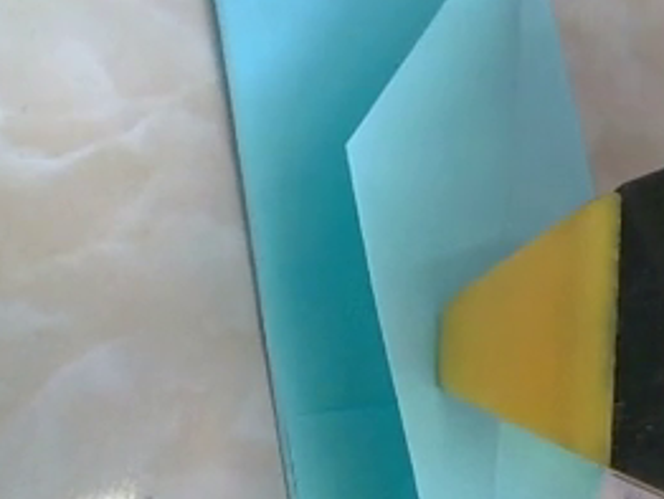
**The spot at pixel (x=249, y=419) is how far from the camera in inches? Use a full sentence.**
In this image, the depth of the spot at pixel (x=249, y=419) is roughly 6.3 inches.

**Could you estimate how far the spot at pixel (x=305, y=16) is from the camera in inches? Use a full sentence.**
The image puts the spot at pixel (x=305, y=16) at a depth of 7.6 inches.

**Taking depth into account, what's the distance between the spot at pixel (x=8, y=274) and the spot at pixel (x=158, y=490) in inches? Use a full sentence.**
The straight-line distance between the spot at pixel (x=8, y=274) and the spot at pixel (x=158, y=490) is 1.5 inches.

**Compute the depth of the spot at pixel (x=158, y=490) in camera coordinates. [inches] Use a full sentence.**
The z-distance from the camera to the spot at pixel (x=158, y=490) is 5.9 inches.

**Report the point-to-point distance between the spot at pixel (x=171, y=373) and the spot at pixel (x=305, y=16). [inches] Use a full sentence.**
In the real scene, the spot at pixel (x=171, y=373) and the spot at pixel (x=305, y=16) are separated by 3.0 inches, point to point.

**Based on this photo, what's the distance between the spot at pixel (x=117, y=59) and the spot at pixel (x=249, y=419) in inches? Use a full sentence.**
Between the spot at pixel (x=117, y=59) and the spot at pixel (x=249, y=419), the distance is 2.4 inches.

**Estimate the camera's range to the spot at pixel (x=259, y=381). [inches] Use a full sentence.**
In this image, the depth of the spot at pixel (x=259, y=381) is roughly 6.5 inches.

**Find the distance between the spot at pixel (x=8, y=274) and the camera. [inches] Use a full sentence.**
The camera is separated from the spot at pixel (x=8, y=274) by 5.8 inches.

